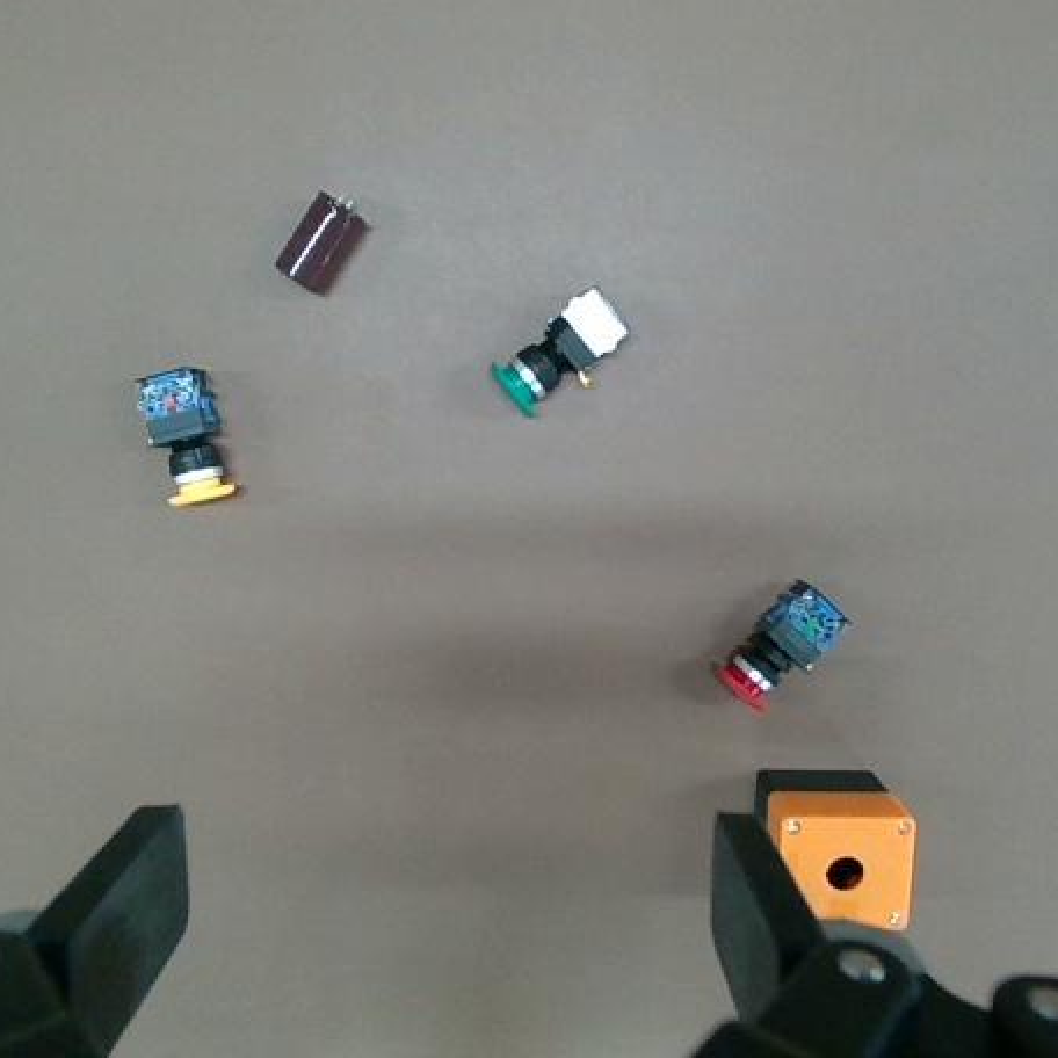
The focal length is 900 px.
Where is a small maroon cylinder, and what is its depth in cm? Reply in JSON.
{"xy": [332, 228], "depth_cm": 50.7}
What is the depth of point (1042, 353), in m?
0.530
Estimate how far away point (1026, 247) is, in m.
0.521
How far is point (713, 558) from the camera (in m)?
0.554
